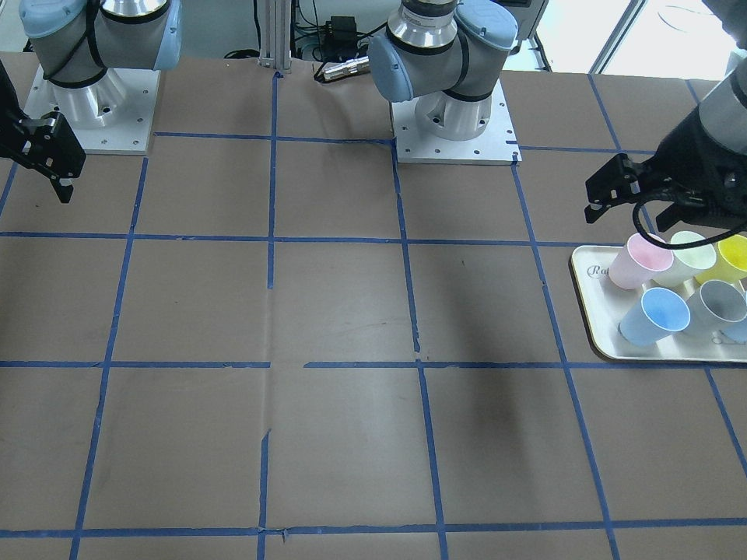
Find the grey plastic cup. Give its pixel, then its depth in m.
(714, 307), 0.884 m
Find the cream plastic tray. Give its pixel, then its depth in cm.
(601, 304), 93.6 cm
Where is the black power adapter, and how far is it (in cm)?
(340, 36), 222.4 cm
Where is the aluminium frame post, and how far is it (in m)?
(274, 15), 1.089 m
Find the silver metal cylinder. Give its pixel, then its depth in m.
(354, 66), 1.175 m
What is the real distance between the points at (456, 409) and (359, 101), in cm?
67.5
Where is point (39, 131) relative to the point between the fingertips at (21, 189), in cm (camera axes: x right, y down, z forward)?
6.4, -3.5, -9.0
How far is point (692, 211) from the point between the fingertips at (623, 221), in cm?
17.3
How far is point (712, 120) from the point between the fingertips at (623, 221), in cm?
18.9
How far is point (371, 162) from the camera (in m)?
1.072
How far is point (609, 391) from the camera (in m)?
0.860
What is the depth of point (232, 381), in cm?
83.6
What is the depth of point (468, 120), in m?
1.066
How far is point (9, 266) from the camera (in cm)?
91.9
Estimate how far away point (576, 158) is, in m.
1.101
